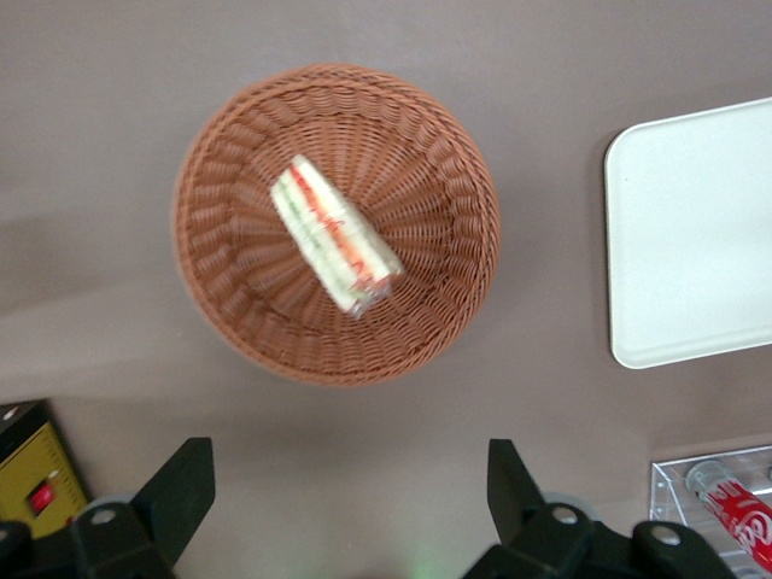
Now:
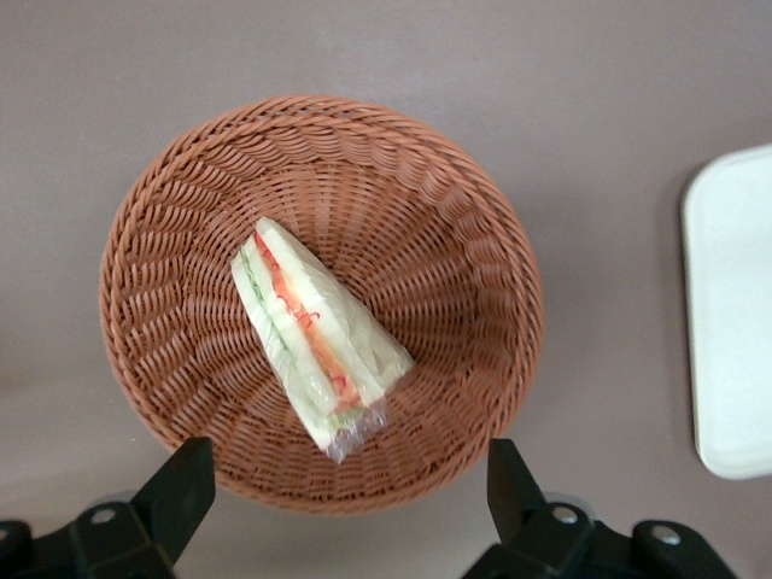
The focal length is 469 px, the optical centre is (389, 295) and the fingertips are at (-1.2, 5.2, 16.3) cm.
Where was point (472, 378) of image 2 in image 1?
[447, 285]
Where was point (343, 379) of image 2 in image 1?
[361, 264]
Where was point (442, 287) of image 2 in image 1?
[427, 215]
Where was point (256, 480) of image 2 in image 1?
[282, 359]
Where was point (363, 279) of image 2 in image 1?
[369, 205]
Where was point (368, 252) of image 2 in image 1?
[374, 185]
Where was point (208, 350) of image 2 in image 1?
[244, 260]
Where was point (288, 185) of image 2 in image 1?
[316, 131]
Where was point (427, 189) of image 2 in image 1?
[420, 139]
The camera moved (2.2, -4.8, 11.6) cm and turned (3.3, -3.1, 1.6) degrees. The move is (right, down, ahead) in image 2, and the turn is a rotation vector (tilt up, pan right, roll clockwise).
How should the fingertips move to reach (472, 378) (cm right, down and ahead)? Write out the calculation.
In image 1: (447, 285)
Lens distortion: small
With the camera's turn undone = (447, 285) rotated by (-3.3, 3.1, -1.6) degrees = (473, 310)
Disparity in y = 310 - 378 = -68 px
Pixels from centre = 310 - 295 = 15 px
Depth = (focal length * move down - pixels from centre * move ahead) / disparity = (469 * (-4.8) - 15 * 11.6) / (-68) = (-2251.2 - 174) / (-68) = -2425.2 / (-68) = 35.7 cm
Right of the camera = (x - centre x) * depth / focal length = (472 - 389) * 35.7 / 469 = 6.3 cm
Down from the camera = (y - centre y) * depth / focal length = (378 - 295) * 35.7 / 469 = 6.3 cm
Offset = (right, down, depth) - fingertips = (6.3, 6.3, 35.7) - (-1.2, 5.2, 16.3) = (7.5, 1.1, 19.4) cm
Is that point where the fingertips would close? no
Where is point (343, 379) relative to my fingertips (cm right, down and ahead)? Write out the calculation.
In image 1: (361, 264)
Lens distortion: small
With the camera's turn undone = (361, 264) rotated by (-3.3, 3.1, -1.6) degrees = (386, 292)
Disparity in y = 292 - 379 = -87 px
Pixels from centre = 292 - 295 = -3 px
Depth = (focal length * move down - pixels from centre * move ahead) / disparity = (469 * (-4.8) - (-3) * 11.6) / (-87) = (-2251.2 - (-34.8)) / (-87) = -2216.4 / (-87) = 25.5 cm
Right of the camera = (x - centre x) * depth / focal length = (343 - 389) * 25.5 / 469 = -2.5 cm
Down from the camera = (y - centre y) * depth / focal length = (379 - 295) * 25.5 / 469 = 4.6 cm
Offset = (right, down, depth) - fingertips = (-2.5, 4.6, 25.5) - (-1.2, 5.2, 16.3) = (-1.3, -0.6, 9.2) cm
Is that point where the fingertips would close? no
